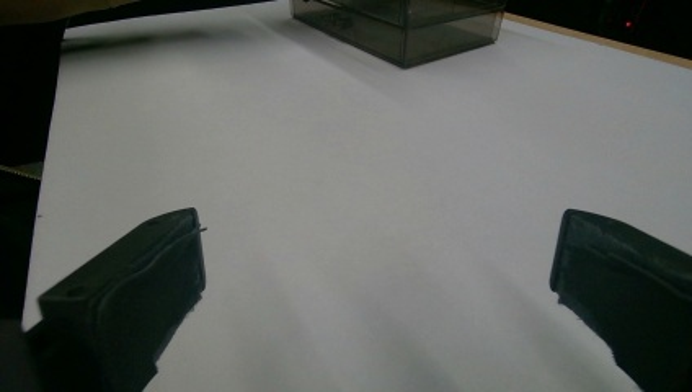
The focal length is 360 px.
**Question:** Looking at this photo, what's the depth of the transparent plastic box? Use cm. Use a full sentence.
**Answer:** The transparent plastic box is at a depth of 31.1cm.

